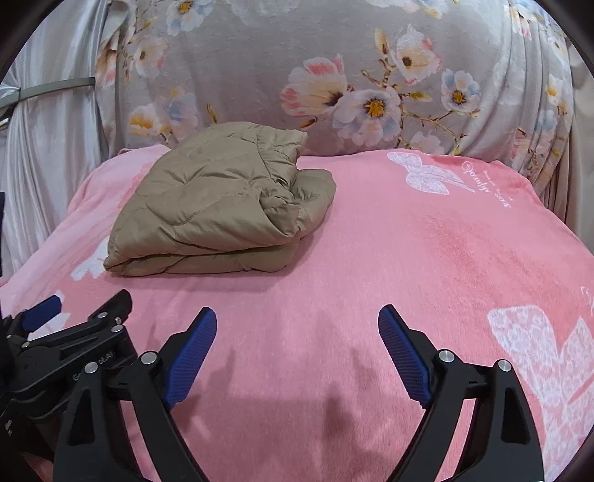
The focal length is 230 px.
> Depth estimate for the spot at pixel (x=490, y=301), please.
17.5cm.
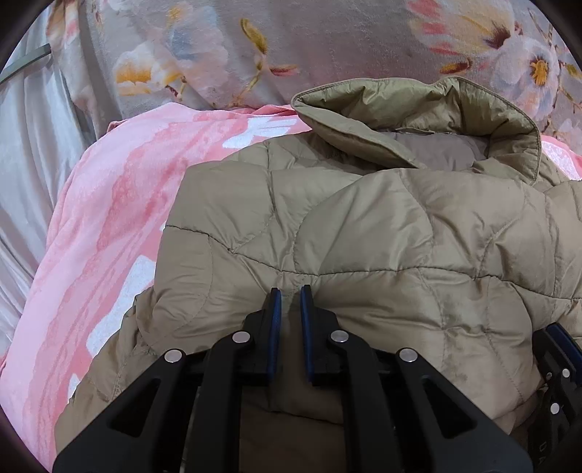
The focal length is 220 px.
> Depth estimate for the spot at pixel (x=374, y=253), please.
10.3cm.
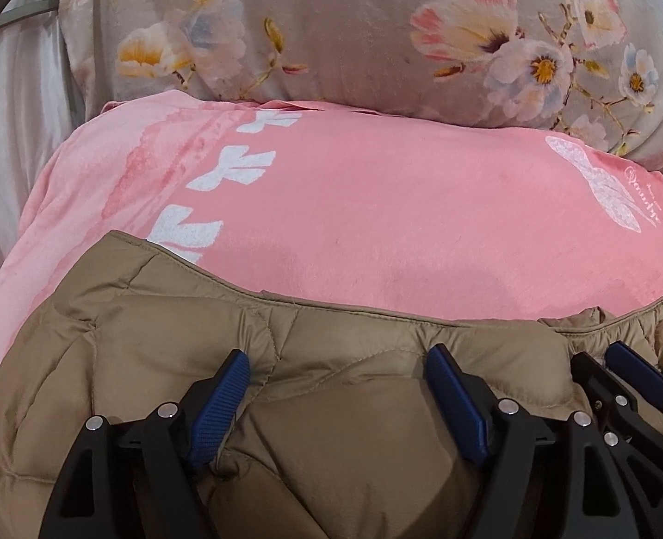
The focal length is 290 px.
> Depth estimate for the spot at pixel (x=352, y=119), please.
41.8cm.
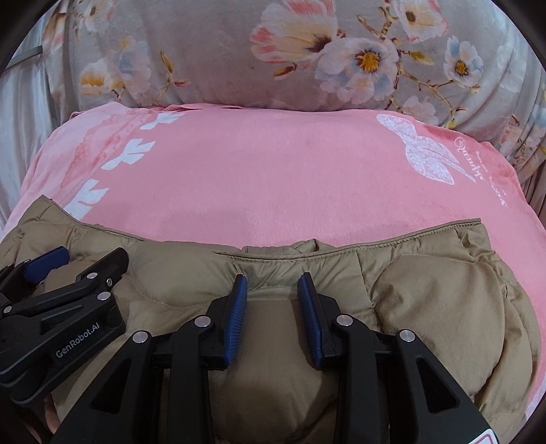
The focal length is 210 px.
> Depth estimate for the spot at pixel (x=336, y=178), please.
25.4cm.
